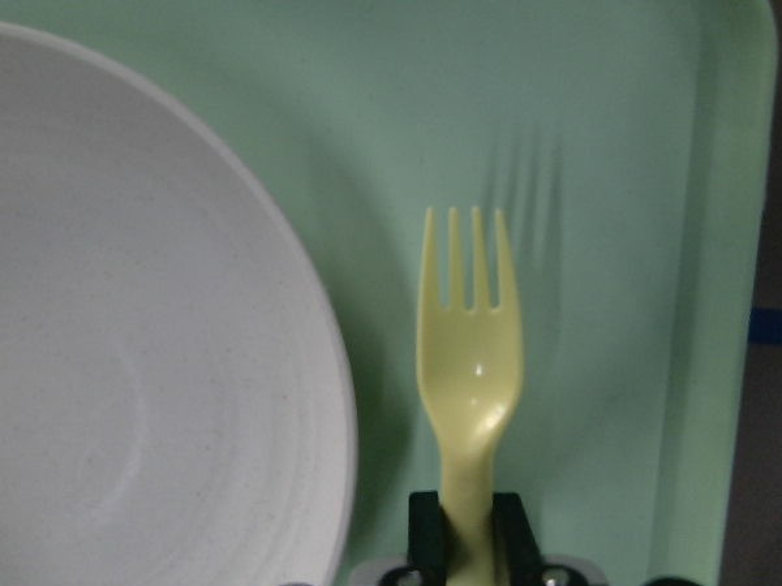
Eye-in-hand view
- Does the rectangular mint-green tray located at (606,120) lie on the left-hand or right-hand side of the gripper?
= right
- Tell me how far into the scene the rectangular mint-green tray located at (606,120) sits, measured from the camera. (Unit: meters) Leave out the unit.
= 0.164
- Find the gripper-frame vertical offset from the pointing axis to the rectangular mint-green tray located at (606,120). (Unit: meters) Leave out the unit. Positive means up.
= 0.109
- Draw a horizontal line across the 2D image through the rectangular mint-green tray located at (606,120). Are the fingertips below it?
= yes
